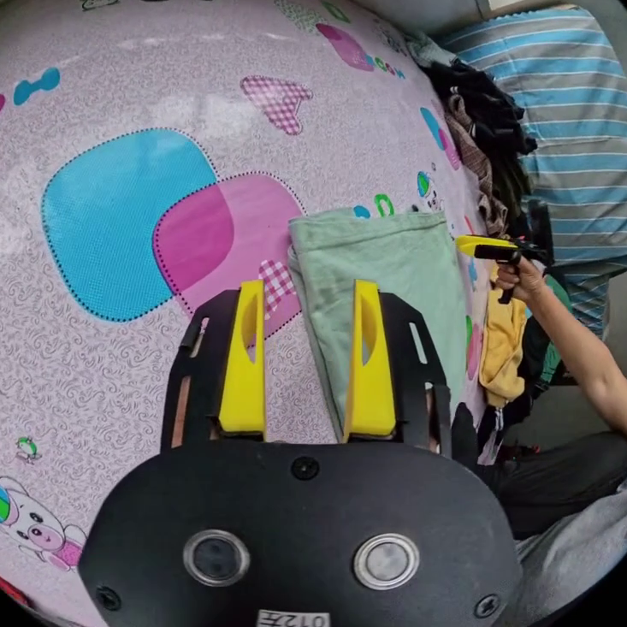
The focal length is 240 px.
<question>Which is nearer in depth, the surface at [326, 172] or the surface at [284, 133]?
Options: the surface at [326, 172] | the surface at [284, 133]</question>
<answer>the surface at [284, 133]</answer>
<question>What distance is the surface at [445, 155] from the camera at?
Options: 433 cm | 214 cm | 106 cm | 52 cm</question>
<answer>52 cm</answer>
<question>The surface at [408, 240] closer than the surface at [290, 138]?
Options: No | Yes</question>
<answer>No</answer>
<question>how far apart the surface at [156, 418] and the surface at [408, 240]
Options: 64 cm | 178 cm | 107 cm | 38 cm</question>
<answer>38 cm</answer>
<question>how far away is the surface at [156, 418] from the camera in this shot
Options: 33 cm | 7 cm | 16 cm</question>
<answer>16 cm</answer>
<question>The surface at [330, 97] is how far from the camera?
Options: 89 cm | 166 cm | 48 cm | 26 cm</question>
<answer>26 cm</answer>
<question>Estimate the true distance between the surface at [445, 155] and the surface at [284, 133].
Options: 56 cm | 108 cm</question>
<answer>56 cm</answer>
<question>Measure how far the surface at [326, 172] and the surface at [290, 138] are from each other.
Options: 10 cm | 16 cm | 4 cm | 6 cm</question>
<answer>6 cm</answer>
